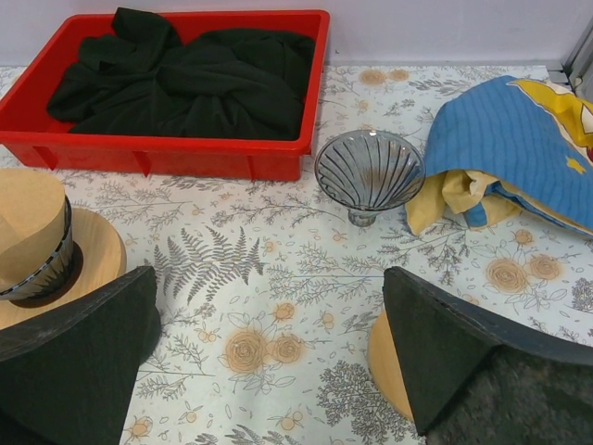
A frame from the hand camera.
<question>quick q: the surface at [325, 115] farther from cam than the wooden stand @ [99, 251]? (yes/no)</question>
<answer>yes</answer>
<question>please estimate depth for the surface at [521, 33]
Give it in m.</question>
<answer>Its depth is about 0.619 meters.</answer>
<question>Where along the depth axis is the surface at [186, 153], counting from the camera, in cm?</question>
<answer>The surface at [186, 153] sits about 47.9 centimeters away.</answer>
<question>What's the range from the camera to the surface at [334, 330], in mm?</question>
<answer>Depth: 402 millimeters.</answer>
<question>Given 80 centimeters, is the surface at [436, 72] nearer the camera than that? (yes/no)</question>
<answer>yes</answer>
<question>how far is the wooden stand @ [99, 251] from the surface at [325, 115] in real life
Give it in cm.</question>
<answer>38.7 centimeters</answer>
